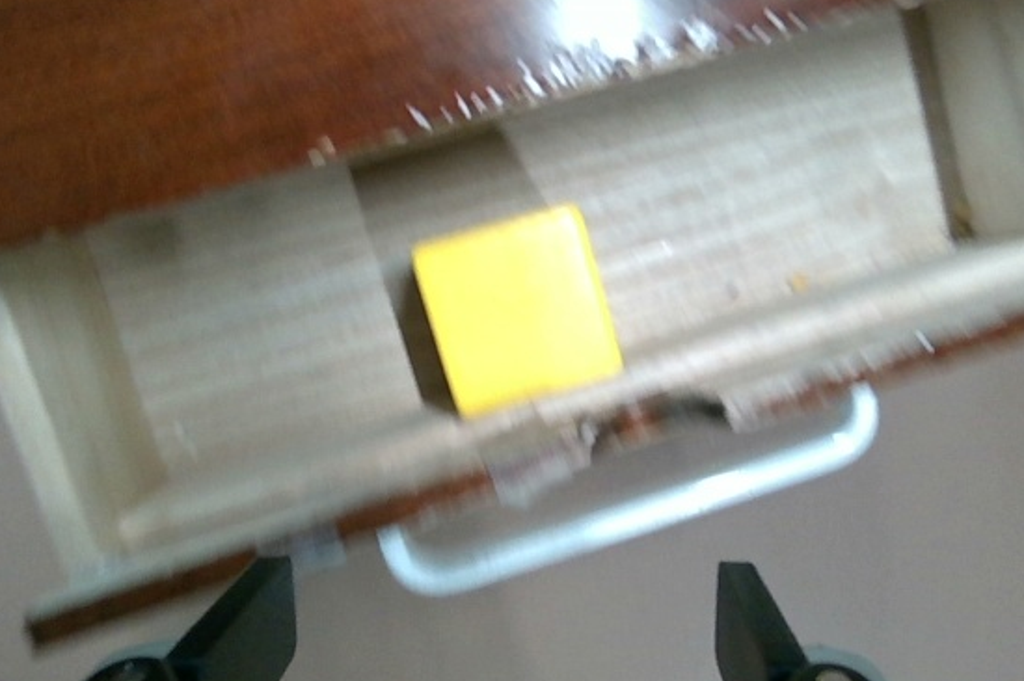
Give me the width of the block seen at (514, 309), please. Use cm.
5.1 centimeters
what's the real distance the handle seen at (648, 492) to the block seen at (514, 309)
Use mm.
81 millimeters
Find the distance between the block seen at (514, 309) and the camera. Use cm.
20.7 centimeters
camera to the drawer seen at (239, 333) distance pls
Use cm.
24.1 centimeters
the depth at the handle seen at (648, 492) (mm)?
240 millimeters
